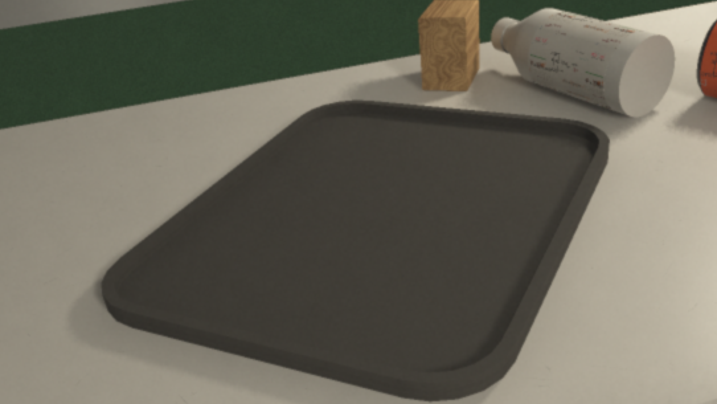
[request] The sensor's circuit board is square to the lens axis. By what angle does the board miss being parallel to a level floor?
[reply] 61°
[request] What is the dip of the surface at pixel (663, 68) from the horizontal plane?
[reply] 90°
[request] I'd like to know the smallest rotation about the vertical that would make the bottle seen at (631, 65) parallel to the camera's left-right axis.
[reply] 57°
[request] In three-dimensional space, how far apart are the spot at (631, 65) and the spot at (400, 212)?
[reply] 22cm
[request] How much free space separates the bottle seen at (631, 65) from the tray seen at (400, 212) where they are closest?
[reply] 3cm
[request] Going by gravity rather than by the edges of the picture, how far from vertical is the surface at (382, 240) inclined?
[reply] 90°
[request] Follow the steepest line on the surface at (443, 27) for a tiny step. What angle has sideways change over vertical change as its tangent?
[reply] 0°
